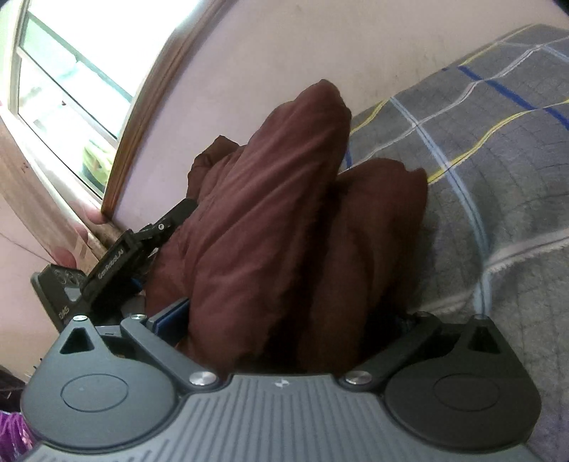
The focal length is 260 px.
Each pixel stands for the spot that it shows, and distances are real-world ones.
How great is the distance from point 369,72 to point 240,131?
1.062 feet

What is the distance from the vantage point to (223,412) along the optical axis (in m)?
0.05

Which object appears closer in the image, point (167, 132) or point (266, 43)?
point (266, 43)

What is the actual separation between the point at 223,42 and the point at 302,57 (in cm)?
17.3

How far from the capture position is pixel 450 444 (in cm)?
3.3

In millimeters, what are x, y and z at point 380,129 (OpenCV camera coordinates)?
(138, -165, 318)

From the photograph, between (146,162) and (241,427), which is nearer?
(241,427)

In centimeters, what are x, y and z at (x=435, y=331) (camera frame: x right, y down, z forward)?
(5.4, 2.8, 7.8)

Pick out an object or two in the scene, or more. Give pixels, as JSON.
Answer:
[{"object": "bedcover", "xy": [498, 171]}, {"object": "garment", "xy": [285, 199]}]

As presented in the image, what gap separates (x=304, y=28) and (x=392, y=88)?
20.8cm

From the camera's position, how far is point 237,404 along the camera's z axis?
0.05m

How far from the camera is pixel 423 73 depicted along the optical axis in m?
0.37

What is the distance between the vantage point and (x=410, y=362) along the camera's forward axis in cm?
6.8

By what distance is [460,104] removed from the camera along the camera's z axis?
199mm

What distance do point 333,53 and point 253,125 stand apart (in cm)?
24.9

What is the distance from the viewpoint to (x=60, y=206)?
0.70m

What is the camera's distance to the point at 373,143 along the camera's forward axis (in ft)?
1.01

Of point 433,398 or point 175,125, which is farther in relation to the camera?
point 175,125
